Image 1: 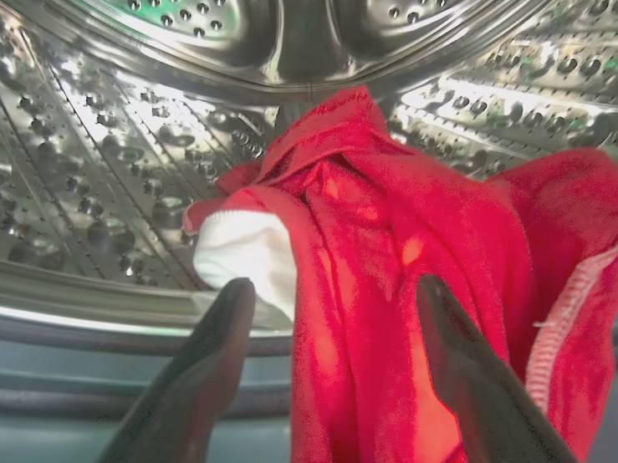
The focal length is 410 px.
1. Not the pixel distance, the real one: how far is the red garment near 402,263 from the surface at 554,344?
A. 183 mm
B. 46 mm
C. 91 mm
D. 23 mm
B
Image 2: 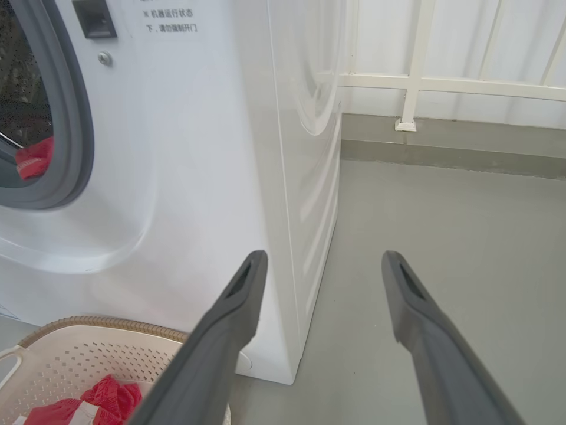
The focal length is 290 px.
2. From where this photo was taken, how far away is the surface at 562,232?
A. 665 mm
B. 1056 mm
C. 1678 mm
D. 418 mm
A
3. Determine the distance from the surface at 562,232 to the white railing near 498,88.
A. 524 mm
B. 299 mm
A
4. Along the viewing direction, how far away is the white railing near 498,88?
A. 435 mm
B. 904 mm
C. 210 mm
B
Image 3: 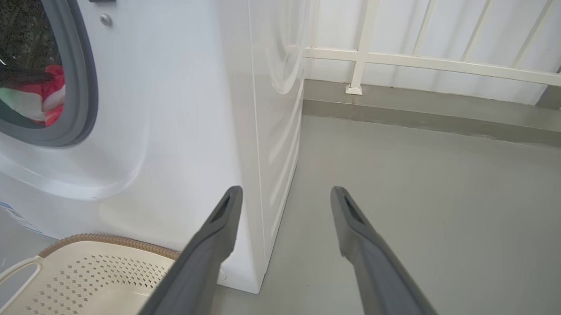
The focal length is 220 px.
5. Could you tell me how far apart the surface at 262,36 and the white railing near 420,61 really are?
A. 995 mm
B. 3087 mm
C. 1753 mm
A
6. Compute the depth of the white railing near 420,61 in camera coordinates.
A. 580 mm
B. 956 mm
B
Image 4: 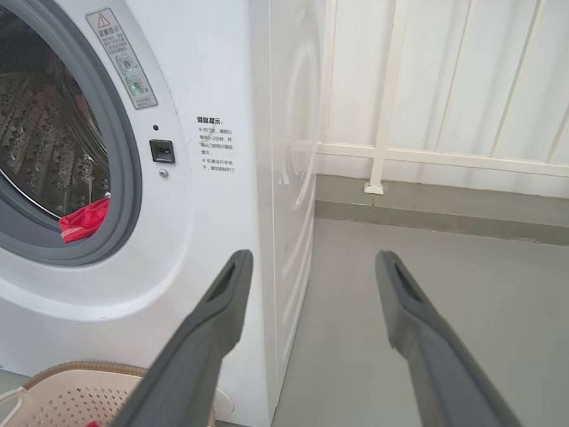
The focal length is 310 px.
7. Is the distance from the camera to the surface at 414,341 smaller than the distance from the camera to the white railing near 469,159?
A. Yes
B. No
A
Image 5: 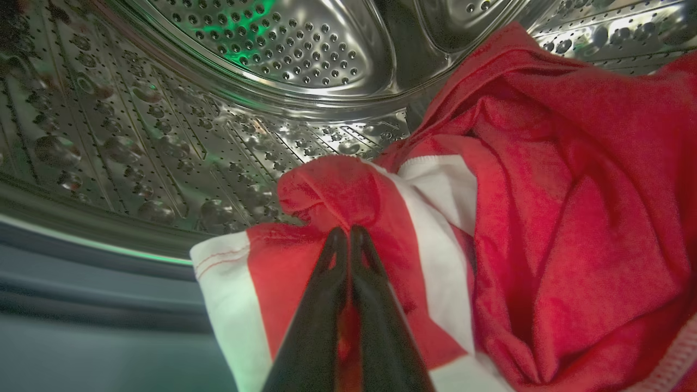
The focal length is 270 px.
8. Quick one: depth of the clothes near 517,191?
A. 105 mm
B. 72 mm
A
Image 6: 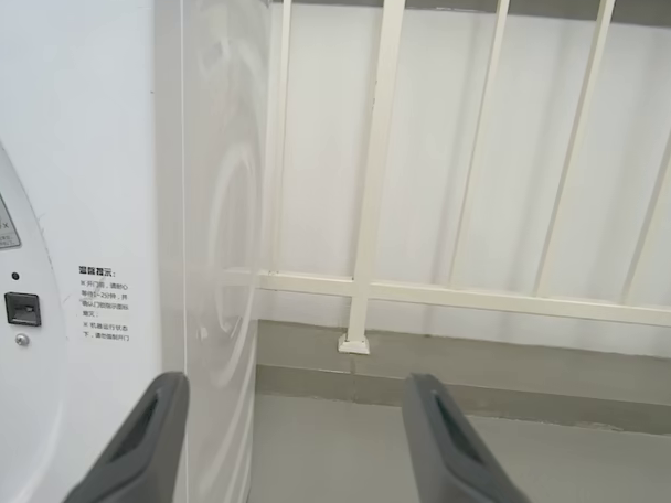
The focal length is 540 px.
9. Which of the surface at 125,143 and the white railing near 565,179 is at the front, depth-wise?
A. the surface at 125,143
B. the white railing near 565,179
A
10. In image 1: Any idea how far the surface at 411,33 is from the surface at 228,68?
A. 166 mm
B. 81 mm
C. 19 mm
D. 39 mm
A
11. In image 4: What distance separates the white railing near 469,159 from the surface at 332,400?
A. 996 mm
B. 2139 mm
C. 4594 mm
A
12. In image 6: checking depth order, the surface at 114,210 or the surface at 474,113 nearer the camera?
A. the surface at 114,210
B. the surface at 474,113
A
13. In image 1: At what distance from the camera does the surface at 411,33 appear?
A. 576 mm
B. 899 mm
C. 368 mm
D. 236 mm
C
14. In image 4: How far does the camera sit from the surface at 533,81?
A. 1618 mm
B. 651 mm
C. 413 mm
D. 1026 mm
D
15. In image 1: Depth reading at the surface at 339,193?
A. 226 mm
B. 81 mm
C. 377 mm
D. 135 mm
D
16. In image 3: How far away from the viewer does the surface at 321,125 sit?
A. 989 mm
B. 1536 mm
A
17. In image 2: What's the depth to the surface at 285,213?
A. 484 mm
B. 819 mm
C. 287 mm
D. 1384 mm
C
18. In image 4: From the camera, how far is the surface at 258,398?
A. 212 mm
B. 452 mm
B
